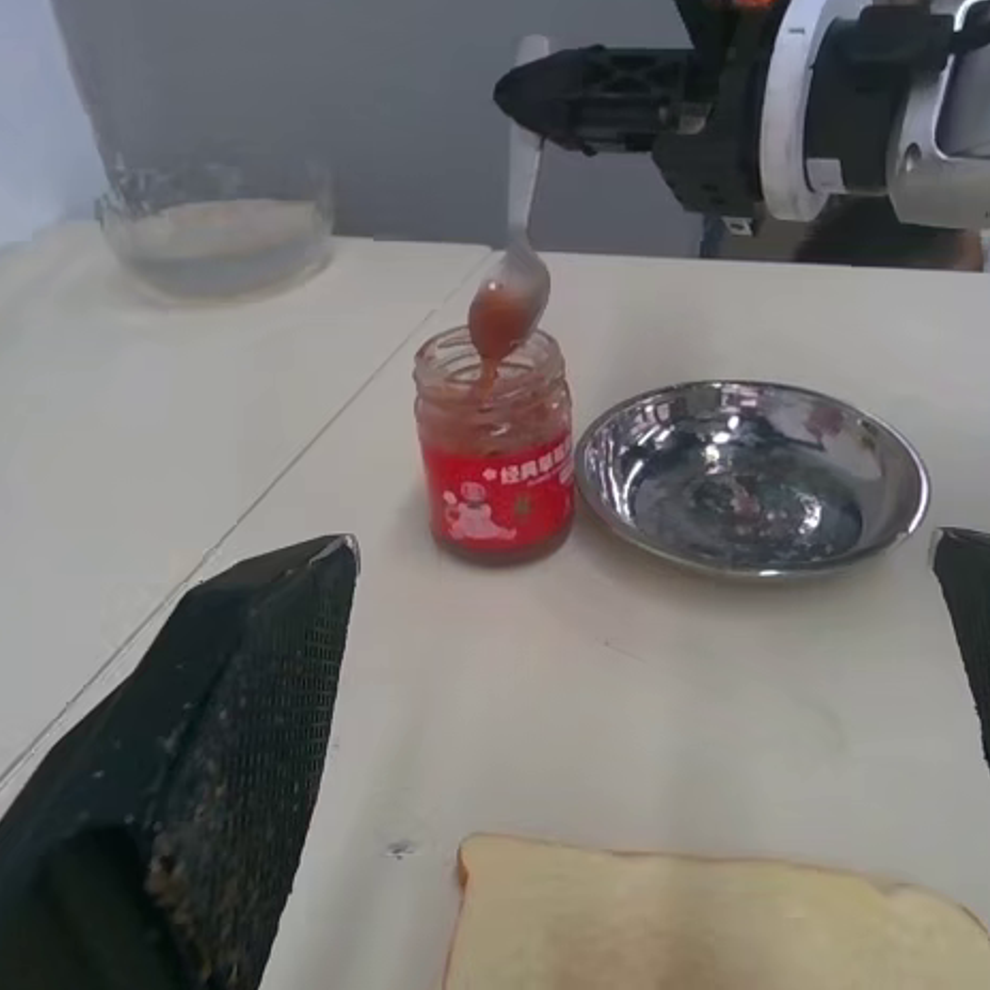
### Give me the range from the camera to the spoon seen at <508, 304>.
27.8 centimetres.

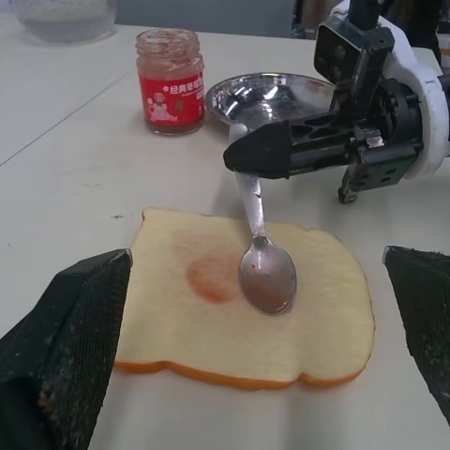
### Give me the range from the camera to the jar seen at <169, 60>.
30.4 centimetres.

